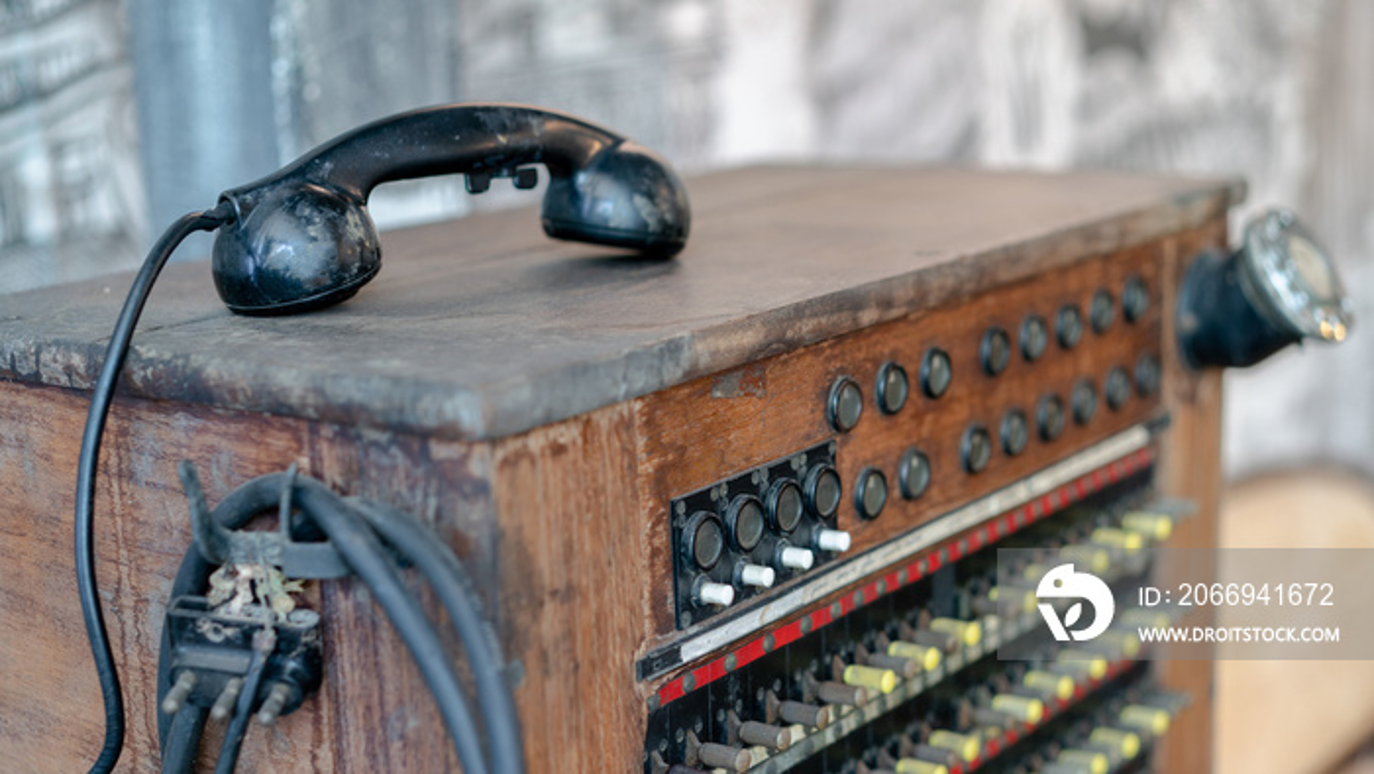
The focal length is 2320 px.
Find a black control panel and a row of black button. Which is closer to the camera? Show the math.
Black control panel: pixel (754, 533), depth ≈ 102.4 cm
Row of black button: pixel (988, 356), depth ≈ 121.8 cm
Compare the depths: 102.4 < 121.8
Answer: black control panel
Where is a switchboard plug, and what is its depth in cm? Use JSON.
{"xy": [238, 659], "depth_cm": 92.9}
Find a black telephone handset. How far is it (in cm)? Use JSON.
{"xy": [334, 187], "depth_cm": 100.2}
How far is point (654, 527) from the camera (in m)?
0.973
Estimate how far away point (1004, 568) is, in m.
1.279
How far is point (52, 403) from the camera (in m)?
1.006
